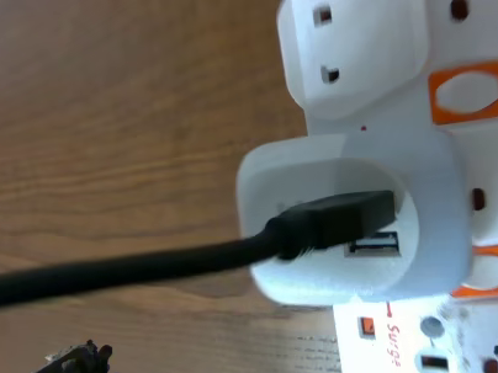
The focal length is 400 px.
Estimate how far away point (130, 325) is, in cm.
25.2
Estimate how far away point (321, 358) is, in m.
0.186
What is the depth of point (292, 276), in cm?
11.6
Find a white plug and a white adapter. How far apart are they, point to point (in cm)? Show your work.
White plug: at (353, 41), depth ≈ 12.3 cm
White adapter: at (406, 264), depth ≈ 9.9 cm
Offset across the image ≈ 6.7 cm
Depth offset = 12.3 − 9.9 = 2.4 cm
Straight-line distance = √(offset across the image² + depth offset²) = √(6.7² + 2.4²) = 7.1 cm
